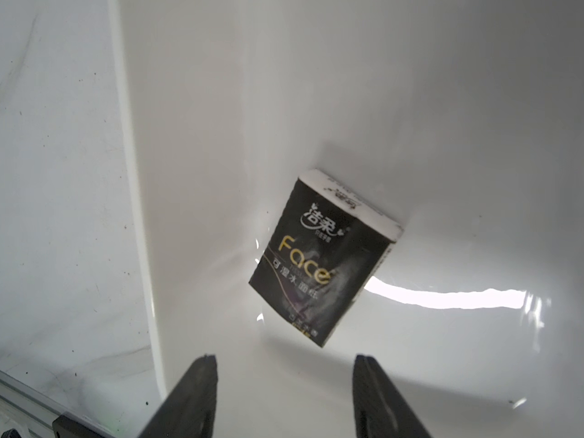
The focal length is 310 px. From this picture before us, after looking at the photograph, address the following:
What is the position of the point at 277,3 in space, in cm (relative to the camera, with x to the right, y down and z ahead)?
(-0.6, -9.0, 13.2)

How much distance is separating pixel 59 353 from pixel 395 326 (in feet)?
1.16

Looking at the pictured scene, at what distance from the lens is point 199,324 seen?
14.9 centimetres

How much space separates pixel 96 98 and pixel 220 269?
14.8 cm

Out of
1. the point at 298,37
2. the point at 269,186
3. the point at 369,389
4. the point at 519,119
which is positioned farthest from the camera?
the point at 269,186

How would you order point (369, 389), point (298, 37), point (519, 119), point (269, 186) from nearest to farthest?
1. point (369, 389)
2. point (519, 119)
3. point (298, 37)
4. point (269, 186)

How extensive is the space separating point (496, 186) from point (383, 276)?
0.06 meters

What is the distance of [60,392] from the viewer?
347 millimetres

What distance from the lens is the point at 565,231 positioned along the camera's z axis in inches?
4.49

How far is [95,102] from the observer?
0.20 metres

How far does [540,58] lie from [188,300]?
0.16 m

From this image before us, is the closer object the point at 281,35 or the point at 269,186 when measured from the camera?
the point at 281,35

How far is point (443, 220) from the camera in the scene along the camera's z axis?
0.13 m

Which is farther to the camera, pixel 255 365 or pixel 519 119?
pixel 255 365

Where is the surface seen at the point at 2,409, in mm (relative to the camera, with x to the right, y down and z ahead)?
(-417, 254, 446)

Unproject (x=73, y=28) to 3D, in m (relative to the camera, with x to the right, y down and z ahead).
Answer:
(-0.147, -0.120, 0.196)

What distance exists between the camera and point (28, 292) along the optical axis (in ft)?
1.05

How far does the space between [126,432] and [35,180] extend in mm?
234

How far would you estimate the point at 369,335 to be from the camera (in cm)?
15.8

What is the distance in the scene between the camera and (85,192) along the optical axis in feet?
0.77

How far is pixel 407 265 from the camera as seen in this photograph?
0.14m

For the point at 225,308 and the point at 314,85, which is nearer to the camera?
the point at 314,85

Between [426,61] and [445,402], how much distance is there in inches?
5.58
